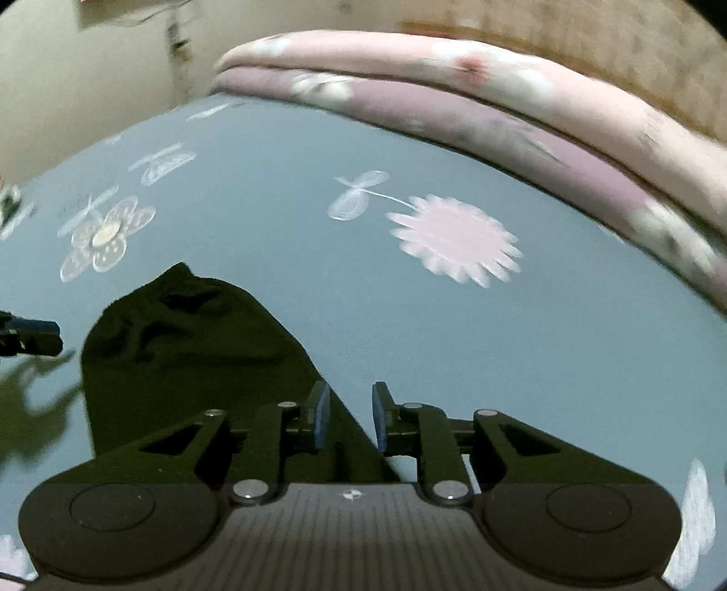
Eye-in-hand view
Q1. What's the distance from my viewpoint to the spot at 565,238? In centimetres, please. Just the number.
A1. 34.3

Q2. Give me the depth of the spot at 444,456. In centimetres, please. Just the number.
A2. 7.0

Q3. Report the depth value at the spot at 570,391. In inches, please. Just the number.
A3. 8.7

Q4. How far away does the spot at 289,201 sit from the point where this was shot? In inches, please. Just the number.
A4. 15.1

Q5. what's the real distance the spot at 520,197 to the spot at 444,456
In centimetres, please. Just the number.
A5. 42.3

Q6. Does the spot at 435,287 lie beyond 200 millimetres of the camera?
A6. yes

